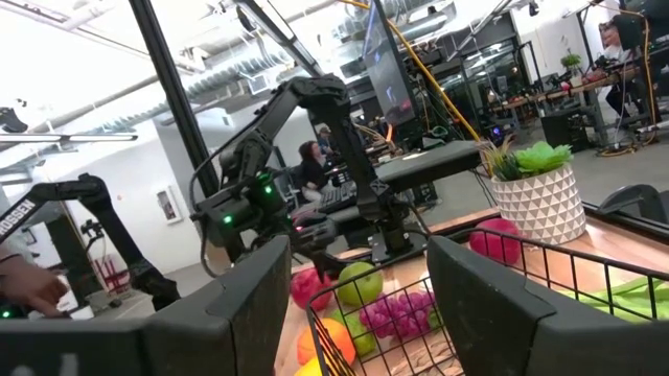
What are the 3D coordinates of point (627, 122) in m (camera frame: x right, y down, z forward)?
(3.323, -0.750, 3.757)

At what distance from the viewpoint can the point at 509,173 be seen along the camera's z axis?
1.920 feet

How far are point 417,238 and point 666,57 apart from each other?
449.5cm

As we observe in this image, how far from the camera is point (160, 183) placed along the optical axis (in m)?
4.429

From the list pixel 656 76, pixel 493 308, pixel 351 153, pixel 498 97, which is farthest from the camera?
pixel 498 97

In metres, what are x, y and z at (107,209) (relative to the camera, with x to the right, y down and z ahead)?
(-0.557, 0.050, 0.832)

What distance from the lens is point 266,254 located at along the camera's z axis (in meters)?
0.090

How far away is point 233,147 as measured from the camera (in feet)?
1.744

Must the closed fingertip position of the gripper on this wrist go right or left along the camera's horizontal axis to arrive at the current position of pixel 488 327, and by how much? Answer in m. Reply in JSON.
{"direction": "right", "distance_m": 0.023}

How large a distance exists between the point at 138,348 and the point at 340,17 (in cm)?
471.6

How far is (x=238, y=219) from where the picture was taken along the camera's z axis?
0.503 metres

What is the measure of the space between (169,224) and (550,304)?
5013mm

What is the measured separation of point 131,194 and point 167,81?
14.177 feet

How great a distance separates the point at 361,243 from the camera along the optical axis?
3.451ft

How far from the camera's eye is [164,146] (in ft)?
14.520

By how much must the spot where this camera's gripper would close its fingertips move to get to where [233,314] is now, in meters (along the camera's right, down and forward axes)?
(-0.028, 0.004, -0.050)

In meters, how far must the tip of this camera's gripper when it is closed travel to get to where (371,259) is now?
0.712

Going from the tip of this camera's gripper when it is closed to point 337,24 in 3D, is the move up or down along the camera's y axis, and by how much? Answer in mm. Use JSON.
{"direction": "up", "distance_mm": 2102}

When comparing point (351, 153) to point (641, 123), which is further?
point (641, 123)

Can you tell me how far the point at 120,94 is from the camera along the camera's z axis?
4014 millimetres

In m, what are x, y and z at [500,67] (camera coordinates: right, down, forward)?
(2.483, -1.802, 4.951)

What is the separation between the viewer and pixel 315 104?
2.258 feet

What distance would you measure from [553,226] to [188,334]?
65.7cm

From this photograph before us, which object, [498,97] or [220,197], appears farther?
[498,97]

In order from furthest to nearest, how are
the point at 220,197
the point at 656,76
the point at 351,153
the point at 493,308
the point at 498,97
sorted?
the point at 498,97, the point at 656,76, the point at 351,153, the point at 220,197, the point at 493,308

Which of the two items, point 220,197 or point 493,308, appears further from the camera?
point 220,197

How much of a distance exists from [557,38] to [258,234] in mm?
5628
